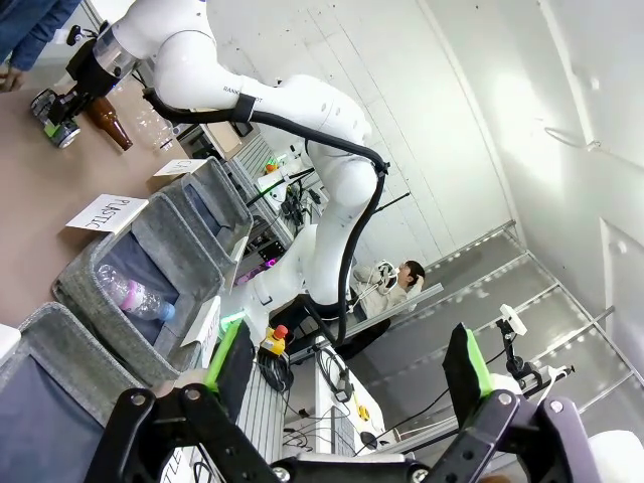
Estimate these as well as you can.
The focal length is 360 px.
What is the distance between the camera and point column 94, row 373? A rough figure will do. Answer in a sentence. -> The depth of point column 94, row 373 is 34 centimetres.
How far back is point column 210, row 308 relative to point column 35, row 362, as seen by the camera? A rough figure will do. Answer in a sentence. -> Subtracting the depth of point column 35, row 362 from that of point column 210, row 308 gives 28 centimetres.
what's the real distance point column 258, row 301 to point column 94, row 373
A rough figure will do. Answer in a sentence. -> The 3D distance between point column 258, row 301 and point column 94, row 373 comes to 60 centimetres.
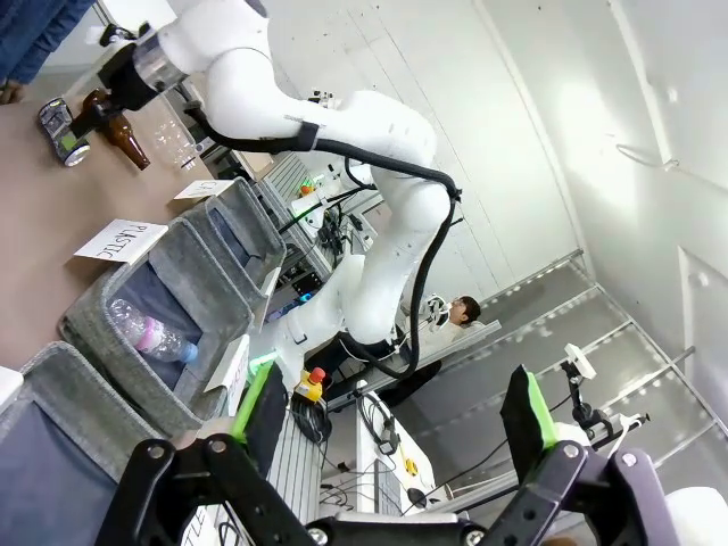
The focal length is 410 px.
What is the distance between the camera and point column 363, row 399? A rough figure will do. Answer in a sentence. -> The depth of point column 363, row 399 is 117 centimetres.
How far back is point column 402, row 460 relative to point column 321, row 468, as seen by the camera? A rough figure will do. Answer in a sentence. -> Subtracting the depth of point column 321, row 468 from that of point column 402, row 460 gives 25 centimetres.
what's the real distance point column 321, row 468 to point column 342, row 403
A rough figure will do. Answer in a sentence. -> The 3D distance between point column 321, row 468 and point column 342, row 403 comes to 23 centimetres.
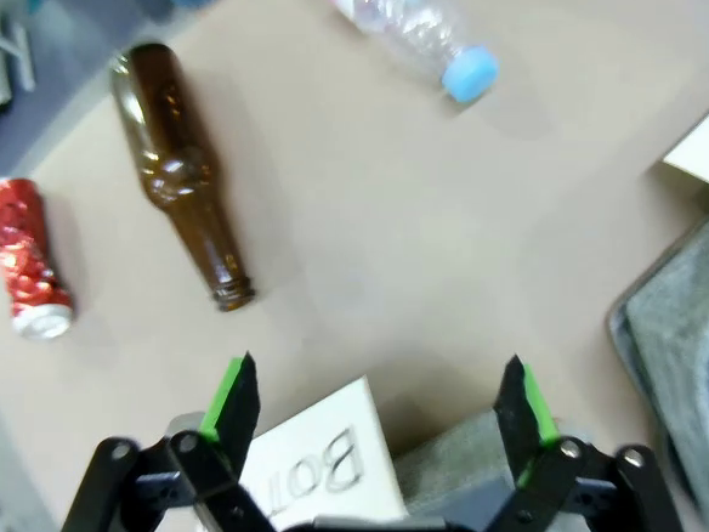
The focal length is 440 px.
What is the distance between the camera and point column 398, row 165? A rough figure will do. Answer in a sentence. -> The depth of point column 398, row 165 is 26 centimetres.
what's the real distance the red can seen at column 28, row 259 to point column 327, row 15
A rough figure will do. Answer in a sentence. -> The 3D distance between the red can seen at column 28, row 259 and point column 327, row 15 comes to 29 centimetres.
